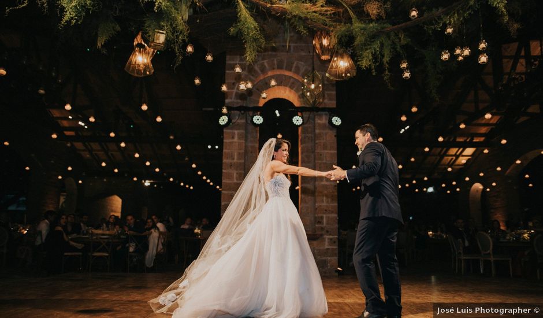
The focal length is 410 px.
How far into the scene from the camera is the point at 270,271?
135 inches

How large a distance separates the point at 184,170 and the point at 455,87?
37.6 feet

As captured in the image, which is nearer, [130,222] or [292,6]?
[292,6]

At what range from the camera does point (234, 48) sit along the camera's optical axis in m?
6.84

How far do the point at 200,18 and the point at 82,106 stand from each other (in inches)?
456

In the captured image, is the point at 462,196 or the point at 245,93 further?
the point at 462,196

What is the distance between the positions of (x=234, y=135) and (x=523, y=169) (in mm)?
12723

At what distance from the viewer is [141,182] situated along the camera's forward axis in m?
19.9

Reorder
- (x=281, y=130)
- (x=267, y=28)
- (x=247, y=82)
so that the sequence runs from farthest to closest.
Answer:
(x=281, y=130)
(x=247, y=82)
(x=267, y=28)

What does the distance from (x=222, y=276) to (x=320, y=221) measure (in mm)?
3561

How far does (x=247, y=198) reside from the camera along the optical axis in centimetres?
433

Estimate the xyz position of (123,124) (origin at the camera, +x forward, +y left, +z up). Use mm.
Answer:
(16062, 5854, 1358)

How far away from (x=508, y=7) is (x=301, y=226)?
281cm

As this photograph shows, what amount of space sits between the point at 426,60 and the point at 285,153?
1827 mm

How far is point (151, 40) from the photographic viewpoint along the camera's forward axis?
3975 mm

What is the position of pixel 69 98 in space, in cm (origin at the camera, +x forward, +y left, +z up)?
(1446, 718, 215)

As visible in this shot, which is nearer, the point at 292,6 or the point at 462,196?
the point at 292,6

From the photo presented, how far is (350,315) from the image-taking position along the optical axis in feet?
12.1

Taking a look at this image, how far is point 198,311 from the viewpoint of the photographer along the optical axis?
318 centimetres

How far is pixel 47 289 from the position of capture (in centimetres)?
523

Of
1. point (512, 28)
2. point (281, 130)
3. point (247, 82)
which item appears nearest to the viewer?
point (512, 28)

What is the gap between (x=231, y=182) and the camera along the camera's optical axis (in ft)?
22.0

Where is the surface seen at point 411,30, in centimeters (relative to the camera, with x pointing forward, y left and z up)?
(479, -165, 151)
